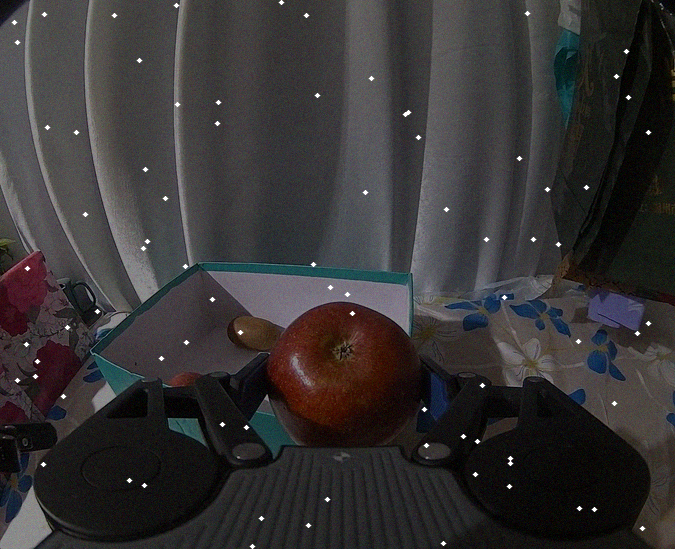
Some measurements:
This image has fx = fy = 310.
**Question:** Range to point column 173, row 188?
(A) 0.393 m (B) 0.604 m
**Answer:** A

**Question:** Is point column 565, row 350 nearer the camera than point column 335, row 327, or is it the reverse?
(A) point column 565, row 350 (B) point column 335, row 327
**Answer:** B

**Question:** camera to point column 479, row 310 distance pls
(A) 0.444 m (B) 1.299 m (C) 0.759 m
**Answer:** A

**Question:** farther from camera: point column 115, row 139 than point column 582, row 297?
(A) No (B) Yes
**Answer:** A

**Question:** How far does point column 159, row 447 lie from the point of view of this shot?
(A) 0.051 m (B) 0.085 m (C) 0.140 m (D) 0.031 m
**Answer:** A

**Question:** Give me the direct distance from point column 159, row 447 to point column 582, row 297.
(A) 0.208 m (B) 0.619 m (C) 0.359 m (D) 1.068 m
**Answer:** B

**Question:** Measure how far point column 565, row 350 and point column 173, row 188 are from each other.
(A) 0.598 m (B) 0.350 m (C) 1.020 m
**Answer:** A

